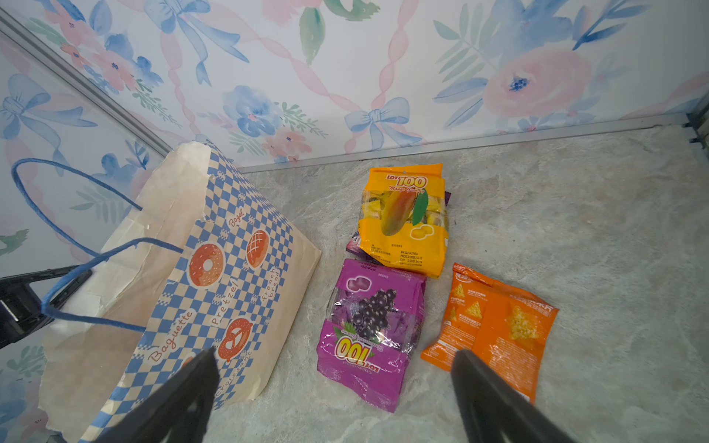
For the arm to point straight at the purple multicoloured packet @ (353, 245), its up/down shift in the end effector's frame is 167 millimeters down.
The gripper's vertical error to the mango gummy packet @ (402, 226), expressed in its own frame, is 97 millimeters down.
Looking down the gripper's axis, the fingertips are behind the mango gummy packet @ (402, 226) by 288 millimeters.
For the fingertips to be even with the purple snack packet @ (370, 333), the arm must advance 193 millimeters.
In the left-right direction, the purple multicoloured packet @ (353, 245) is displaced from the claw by 38 millimeters to the right.
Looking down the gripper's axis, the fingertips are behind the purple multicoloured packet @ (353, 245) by 348 millimeters.
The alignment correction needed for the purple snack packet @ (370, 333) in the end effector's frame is 54 millimeters to the right and 211 millimeters down.
